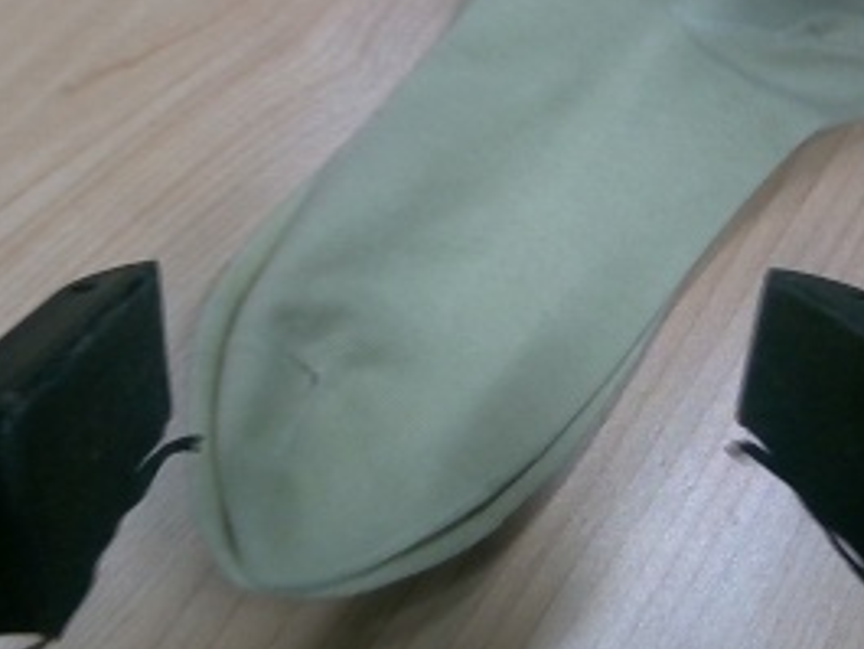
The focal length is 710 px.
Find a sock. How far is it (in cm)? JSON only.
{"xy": [435, 304], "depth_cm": 14.4}
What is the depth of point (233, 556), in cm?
13.0
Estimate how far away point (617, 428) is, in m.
0.14
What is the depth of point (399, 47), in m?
0.17
